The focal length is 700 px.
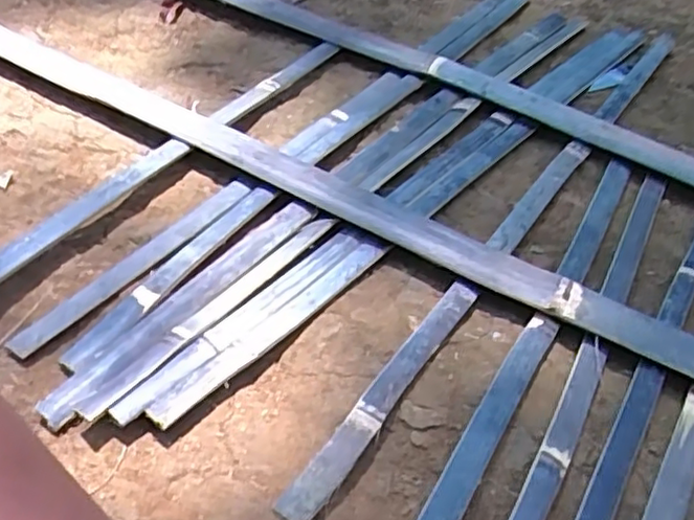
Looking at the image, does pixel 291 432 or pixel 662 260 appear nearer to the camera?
pixel 291 432

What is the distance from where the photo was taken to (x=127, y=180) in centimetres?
68.5

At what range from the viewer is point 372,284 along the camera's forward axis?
64.5cm

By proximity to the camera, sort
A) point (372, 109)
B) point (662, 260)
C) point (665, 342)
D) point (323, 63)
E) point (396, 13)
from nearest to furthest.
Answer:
point (665, 342) < point (662, 260) < point (372, 109) < point (323, 63) < point (396, 13)

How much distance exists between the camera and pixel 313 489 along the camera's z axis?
0.483 m

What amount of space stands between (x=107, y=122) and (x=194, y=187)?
14.8 cm

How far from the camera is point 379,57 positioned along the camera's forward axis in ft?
2.976

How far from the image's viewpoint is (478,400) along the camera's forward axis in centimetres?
55.9

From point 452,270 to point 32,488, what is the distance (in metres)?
0.432

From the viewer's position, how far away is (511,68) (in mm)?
936

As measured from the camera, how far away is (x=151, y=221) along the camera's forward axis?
684mm

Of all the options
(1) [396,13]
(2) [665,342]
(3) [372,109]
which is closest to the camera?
(2) [665,342]

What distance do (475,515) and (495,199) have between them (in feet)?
1.174

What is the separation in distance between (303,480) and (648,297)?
0.373 meters

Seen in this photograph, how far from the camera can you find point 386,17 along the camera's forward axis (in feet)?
3.448

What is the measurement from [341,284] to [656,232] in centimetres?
34.7

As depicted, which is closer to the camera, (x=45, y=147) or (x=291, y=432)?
(x=291, y=432)

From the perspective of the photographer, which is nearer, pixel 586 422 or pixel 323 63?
pixel 586 422

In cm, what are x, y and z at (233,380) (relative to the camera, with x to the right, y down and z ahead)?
(-9.0, 9.6, 55.6)

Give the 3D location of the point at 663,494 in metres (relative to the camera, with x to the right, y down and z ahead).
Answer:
(0.229, 0.170, 0.502)

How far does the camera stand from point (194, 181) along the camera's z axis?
0.726 meters

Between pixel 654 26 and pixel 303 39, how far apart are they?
0.561 m

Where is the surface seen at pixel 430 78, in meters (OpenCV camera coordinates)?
(0.104, -0.226, 0.876)
